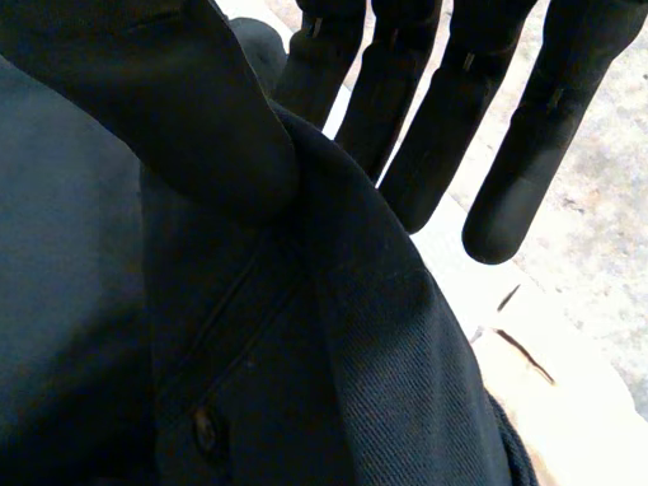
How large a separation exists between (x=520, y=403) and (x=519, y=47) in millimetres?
484

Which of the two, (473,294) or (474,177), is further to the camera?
(474,177)

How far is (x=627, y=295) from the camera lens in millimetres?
623

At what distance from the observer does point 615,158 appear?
1.940 feet

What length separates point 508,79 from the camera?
0.626m

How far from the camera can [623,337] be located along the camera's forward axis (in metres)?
0.638

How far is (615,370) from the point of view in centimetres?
65.1

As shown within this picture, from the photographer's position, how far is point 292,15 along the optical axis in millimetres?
748

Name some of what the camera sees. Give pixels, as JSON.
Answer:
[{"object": "garment", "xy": [52, 330]}]

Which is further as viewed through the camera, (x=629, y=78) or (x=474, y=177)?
(x=474, y=177)

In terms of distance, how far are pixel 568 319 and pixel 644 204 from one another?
0.583 ft

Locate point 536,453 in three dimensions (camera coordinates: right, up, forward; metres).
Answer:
(0.118, -0.117, 0.271)

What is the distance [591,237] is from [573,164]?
9.6 cm

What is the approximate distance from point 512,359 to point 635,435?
0.310 ft

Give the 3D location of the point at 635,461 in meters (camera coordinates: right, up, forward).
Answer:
(0.187, -0.131, 0.291)

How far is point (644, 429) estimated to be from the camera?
12.95 inches

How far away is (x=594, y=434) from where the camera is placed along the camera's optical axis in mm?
293
